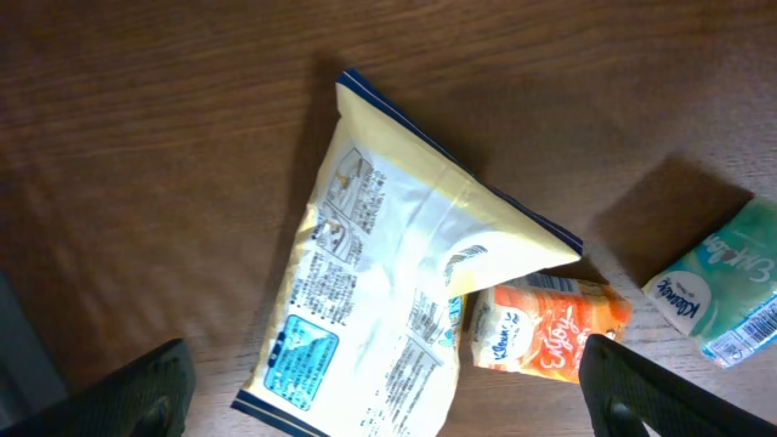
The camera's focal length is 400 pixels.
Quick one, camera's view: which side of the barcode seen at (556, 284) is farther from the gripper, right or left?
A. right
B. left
A. right
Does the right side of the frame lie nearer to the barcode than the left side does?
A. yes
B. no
A. yes
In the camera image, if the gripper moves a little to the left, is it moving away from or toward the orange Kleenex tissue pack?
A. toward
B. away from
B. away from
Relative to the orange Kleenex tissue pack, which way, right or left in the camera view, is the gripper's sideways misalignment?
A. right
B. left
B. left
